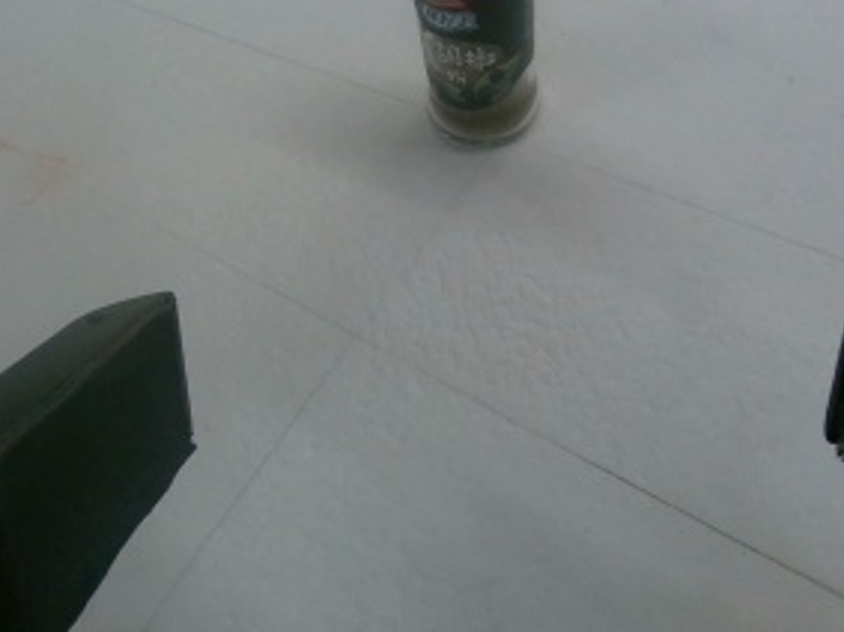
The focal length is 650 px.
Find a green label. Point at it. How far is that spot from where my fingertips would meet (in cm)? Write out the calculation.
Where the fingertips would meet: at (497, 311), depth ≈ 11.2 cm
Green label: at (475, 16), depth ≈ 18.9 cm
Forward = object depth - fingertip depth = 18.9 - 11.2 = 7.7 cm
Right of the fingertips ≈ 0.0 cm
Down from the fingertips ≈ -8.2 cm
Distance = √(forward² + right² + down²) = √(7.7² + 0.0² + (-8.2)²) = 11.2 cm
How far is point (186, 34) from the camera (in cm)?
29.4
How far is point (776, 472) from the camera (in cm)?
16.7
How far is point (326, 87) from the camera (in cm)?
26.4
